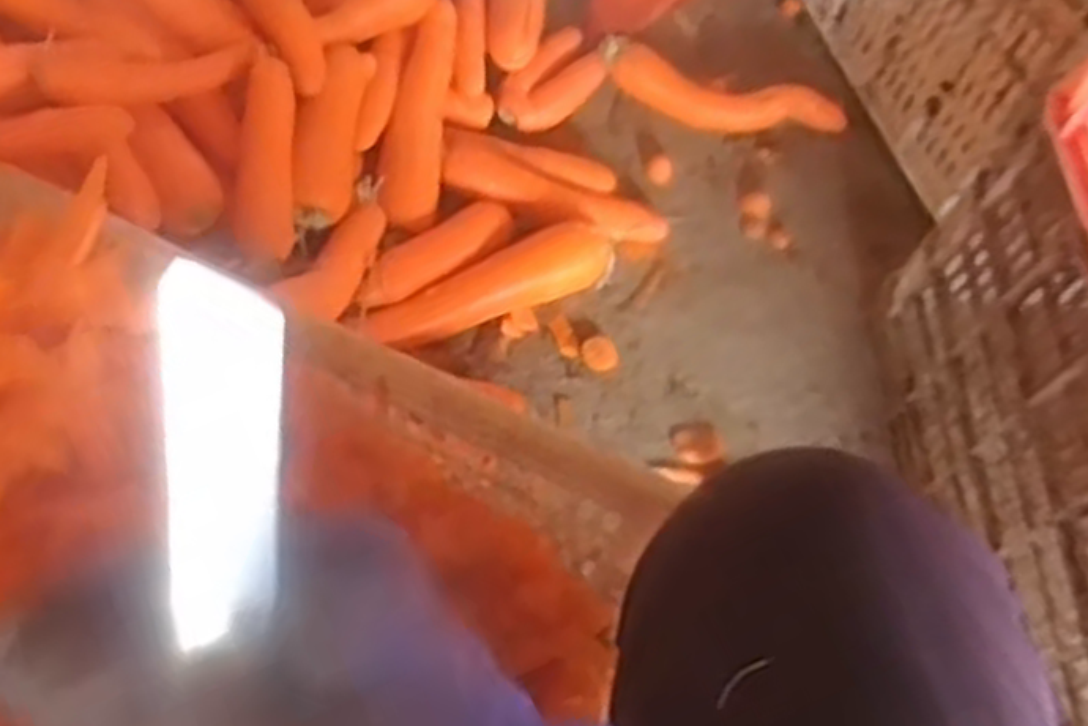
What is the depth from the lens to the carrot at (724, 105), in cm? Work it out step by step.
Edges: (608, 68), (845, 130)
Actual size parallel to the image plane ≈ 23.6 cm
Size in the image = √((845 − 608)² + (130 − 68)²) = 245 px
Focal length ≈ 1170 px
Depth = focal length × actual size / size in the image = 1170 × 23.6 / 245 = 112.7 cm
